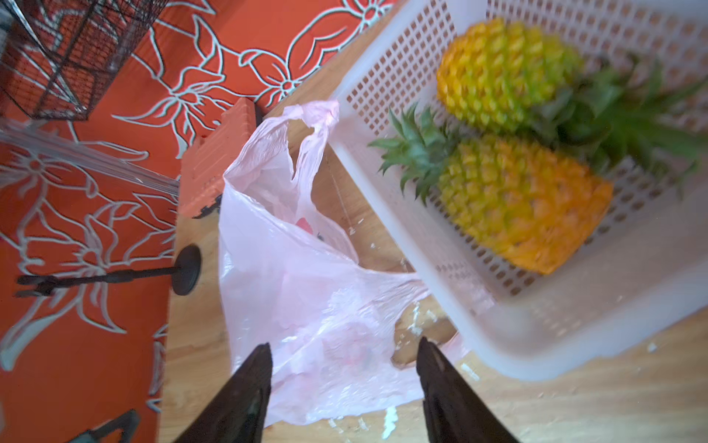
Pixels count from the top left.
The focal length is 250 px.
the pineapple near 520,196 alignment move from the gripper axis: 0.138 m to the right and 0.012 m up
the white basket near 615,302 fingertip range: 0.198 m
remaining TCP advance to the pineapple near 520,196: 0.123 m
